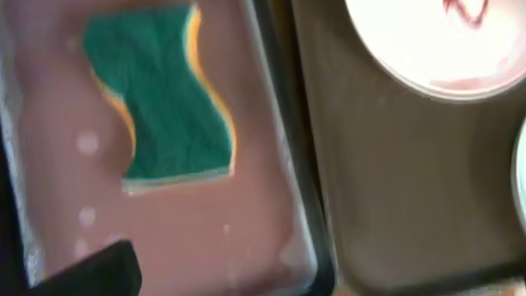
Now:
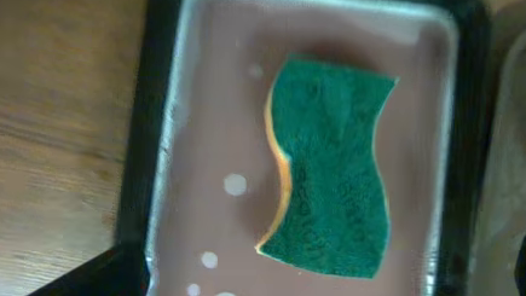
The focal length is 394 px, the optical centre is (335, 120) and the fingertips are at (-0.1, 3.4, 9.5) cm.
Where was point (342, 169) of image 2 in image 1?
[170, 91]
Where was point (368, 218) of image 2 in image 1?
[205, 123]
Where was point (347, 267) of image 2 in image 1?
[201, 167]
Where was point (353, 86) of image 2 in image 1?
[153, 21]
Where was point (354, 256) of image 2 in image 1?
[205, 157]
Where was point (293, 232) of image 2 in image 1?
[145, 156]
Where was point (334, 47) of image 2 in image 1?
[135, 1]
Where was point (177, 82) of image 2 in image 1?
[0, 77]
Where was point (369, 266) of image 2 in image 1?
[220, 161]
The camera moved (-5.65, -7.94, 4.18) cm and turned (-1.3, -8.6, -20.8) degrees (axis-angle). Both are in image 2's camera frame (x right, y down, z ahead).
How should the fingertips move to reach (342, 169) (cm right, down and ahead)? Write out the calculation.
Match in image 1: (170, 91)
Lens distortion: small
Corrected for the turn = (170, 91) rotated by (1.3, 8.6, 20.8) degrees = (256, 40)
Disparity in y = 40 - 169 = -129 px
Pixels from centre = 40 - 120 = -80 px
Depth = (focal length × move down - pixels from centre × move ahead) / disparity = (394 × (-7.94) - (-80) × 4.18) / (-129) = (-3128.36 - (-334.4)) / (-129) = -2793.96 / (-129) = 21.7 cm
Right of the camera = (x - centre x) × depth / focal length = (342 - 335) × 21.7 / 394 = 0.4 cm
Down from the camera = (y - centre y) × depth / focal length = (169 - 120) × 21.7 / 394 = 2.7 cm
From the fingertips = (right, down, depth) - fingertips = (0.4, 2.7, 21.7) - (-0.1, 3.4, 9.5) = (0.5, -0.7, 12.2) cm
Between the fingers? no
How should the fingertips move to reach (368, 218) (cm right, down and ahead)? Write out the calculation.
Match in image 1: (205, 123)
Lens distortion: small
Corrected for the turn = (205, 123) rotated by (1.3, 8.6, 20.8) degrees = (275, 80)
Disparity in y = 80 - 218 = -138 px
Pixels from centre = 80 - 120 = -40 px
Depth = (focal length × move down - pixels from centre × move ahead) / disparity = (394 × (-7.94) - (-40) × 4.18) / (-138) = (-3128.36 - (-167.2)) / (-138) = -2961.16 / (-138) = 21.5 cm
Right of the camera = (x - centre x) × depth / focal length = (368 - 335) × 21.5 / 394 = 1.8 cm
Down from the camera = (y - centre y) × depth / focal length = (218 - 120) × 21.5 / 394 = 5.3 cm
From the fingertips = (right, down, depth) - fingertips = (1.8, 5.3, 21.5) - (-0.1, 3.4, 9.5) = (1.9, 1.9, 12.0) cm
Between the fingers? no
